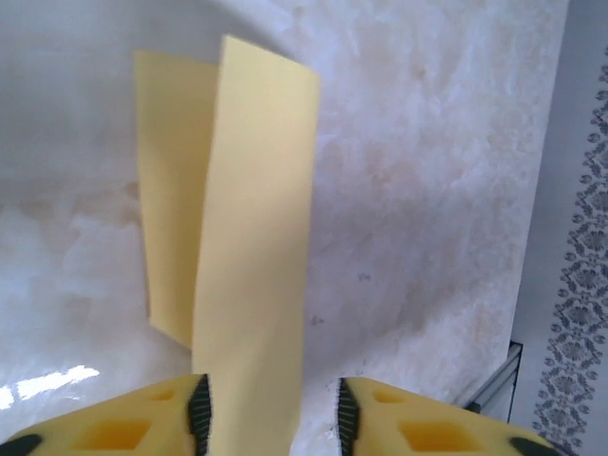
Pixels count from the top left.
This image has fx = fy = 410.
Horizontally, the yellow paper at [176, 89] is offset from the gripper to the left.
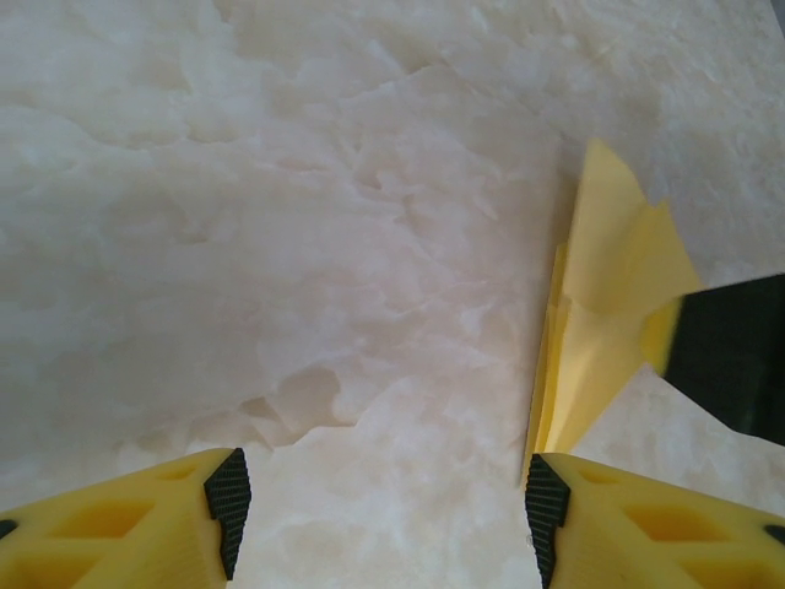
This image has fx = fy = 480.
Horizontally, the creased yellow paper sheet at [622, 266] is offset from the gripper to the right.
